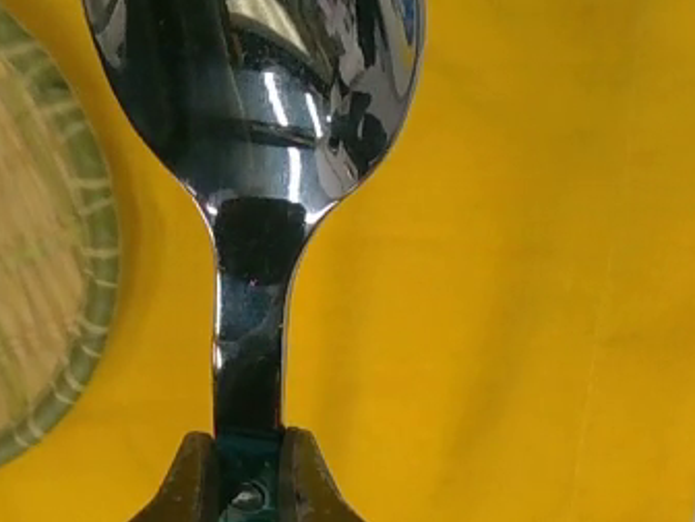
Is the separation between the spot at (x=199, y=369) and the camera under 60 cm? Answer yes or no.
yes
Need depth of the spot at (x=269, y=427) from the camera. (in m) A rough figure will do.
0.14 m
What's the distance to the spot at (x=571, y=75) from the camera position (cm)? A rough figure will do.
25 cm
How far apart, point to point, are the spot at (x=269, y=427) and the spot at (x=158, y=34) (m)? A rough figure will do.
0.07 m
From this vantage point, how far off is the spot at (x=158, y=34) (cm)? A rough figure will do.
13 cm
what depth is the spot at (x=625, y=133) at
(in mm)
254 mm
